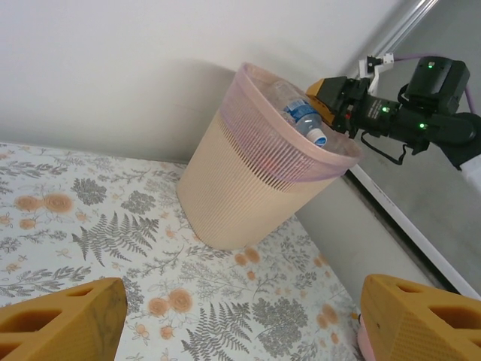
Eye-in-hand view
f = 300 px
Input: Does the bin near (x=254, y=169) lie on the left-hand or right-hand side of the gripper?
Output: right
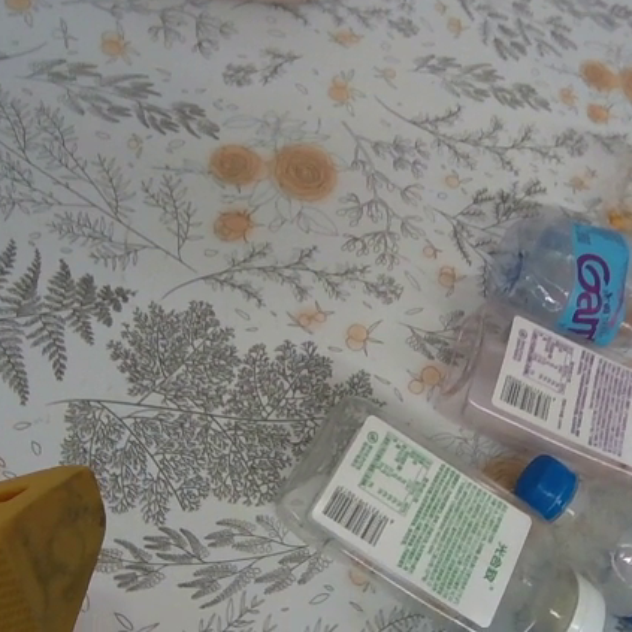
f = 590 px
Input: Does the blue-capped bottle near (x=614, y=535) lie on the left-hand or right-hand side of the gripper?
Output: right
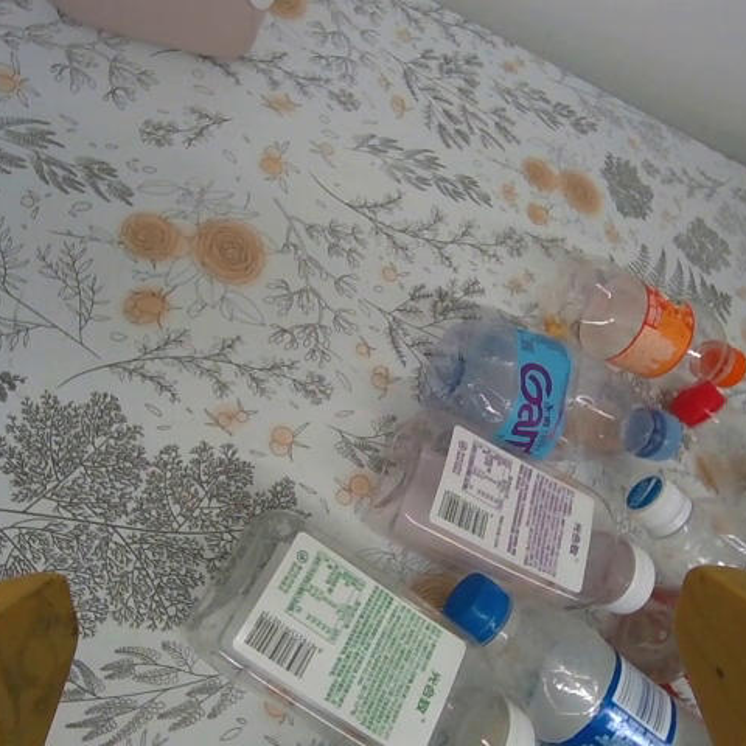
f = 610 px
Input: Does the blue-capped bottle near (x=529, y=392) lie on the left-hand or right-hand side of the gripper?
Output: right
